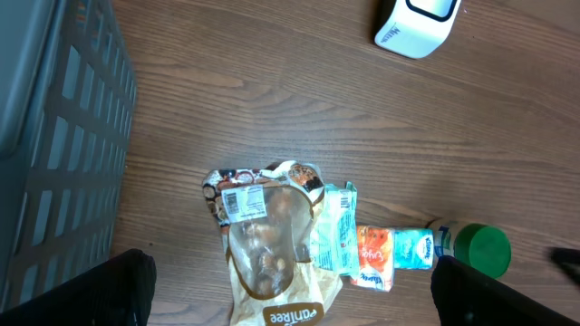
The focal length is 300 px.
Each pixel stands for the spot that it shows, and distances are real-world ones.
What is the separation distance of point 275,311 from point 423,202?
266 millimetres

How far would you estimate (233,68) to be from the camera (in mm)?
382

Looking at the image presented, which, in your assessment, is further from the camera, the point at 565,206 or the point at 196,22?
the point at 565,206

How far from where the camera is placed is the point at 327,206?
37.8 cm

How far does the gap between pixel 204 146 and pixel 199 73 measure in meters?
0.092

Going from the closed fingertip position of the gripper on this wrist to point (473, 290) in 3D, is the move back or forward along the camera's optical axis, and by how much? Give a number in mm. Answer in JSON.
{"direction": "back", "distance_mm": 20}

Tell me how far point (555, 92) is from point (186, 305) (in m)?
0.692

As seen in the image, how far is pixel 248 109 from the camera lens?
38.3cm

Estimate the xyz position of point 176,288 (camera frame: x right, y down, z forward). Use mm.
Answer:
(-136, 148, 346)

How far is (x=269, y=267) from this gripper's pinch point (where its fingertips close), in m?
0.258

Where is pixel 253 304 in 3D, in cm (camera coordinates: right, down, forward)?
(-4.3, 16.1, 33.5)

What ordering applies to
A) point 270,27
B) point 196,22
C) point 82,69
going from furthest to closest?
1. point 270,27
2. point 196,22
3. point 82,69

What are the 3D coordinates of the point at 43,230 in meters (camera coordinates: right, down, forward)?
(-0.125, 0.034, 0.147)

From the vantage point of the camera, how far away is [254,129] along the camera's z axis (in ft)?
1.256

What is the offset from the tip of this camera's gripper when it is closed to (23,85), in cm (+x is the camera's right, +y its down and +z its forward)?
(-10.2, -6.4, 1.7)

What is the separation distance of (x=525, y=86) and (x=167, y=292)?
0.645 meters

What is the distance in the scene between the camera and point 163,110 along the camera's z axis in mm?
357

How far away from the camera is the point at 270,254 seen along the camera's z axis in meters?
0.339

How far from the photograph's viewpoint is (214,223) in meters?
0.362

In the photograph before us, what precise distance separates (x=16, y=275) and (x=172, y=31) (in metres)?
0.323

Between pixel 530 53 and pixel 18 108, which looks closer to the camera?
pixel 18 108

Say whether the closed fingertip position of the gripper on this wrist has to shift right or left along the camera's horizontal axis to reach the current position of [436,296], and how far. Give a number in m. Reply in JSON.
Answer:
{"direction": "right", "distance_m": 0.048}

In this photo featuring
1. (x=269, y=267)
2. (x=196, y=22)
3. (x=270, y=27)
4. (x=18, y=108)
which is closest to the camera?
(x=18, y=108)

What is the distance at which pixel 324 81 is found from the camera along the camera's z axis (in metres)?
0.413

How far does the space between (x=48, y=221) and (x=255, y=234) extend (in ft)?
0.699

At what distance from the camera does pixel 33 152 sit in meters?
0.125

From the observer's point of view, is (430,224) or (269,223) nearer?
(269,223)
